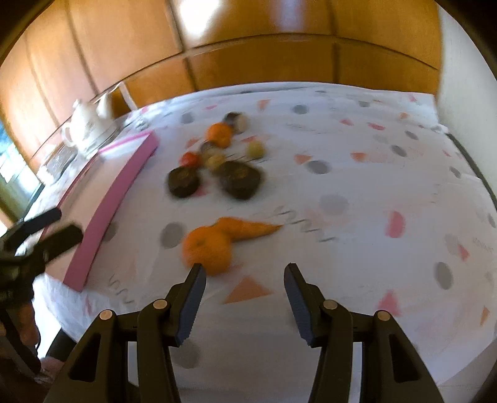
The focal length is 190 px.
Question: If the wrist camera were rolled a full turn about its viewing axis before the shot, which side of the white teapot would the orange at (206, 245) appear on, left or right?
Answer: right

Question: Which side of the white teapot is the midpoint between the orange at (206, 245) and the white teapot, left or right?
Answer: right

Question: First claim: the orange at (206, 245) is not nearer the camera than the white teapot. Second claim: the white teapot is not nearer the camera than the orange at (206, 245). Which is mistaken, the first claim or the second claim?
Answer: the first claim

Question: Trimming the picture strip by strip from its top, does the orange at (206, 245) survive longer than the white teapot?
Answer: yes

